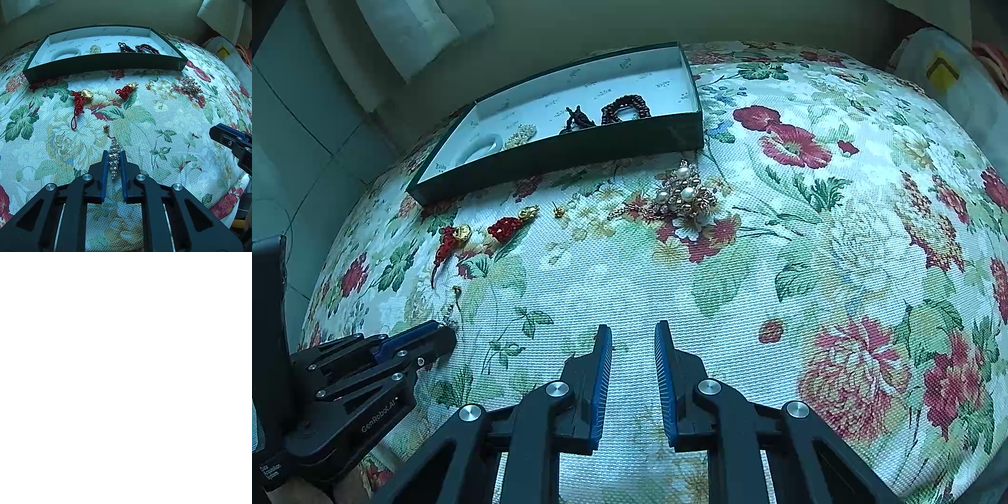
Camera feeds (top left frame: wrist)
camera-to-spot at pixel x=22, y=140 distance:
115 mm
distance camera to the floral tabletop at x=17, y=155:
105 mm
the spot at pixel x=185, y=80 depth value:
203 mm
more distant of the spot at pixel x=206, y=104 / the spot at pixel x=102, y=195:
the spot at pixel x=206, y=104
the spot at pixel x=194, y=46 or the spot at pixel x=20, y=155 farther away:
the spot at pixel x=194, y=46
